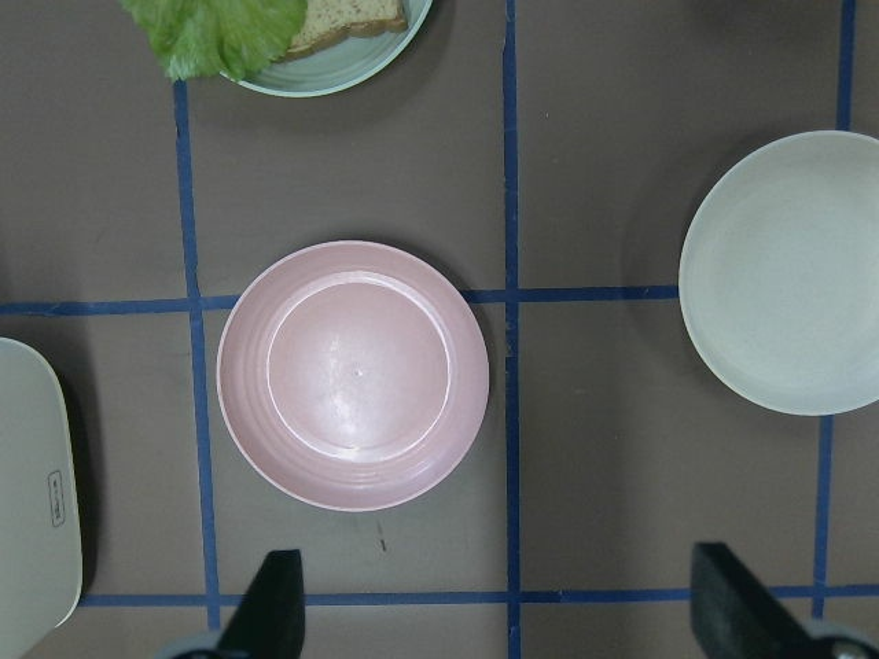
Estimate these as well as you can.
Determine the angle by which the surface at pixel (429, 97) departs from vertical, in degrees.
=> 90
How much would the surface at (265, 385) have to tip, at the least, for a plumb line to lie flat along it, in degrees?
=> 69
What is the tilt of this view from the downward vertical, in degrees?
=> 6
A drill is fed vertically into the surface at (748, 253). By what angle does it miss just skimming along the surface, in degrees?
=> 88
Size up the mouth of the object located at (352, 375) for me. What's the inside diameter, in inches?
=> 7
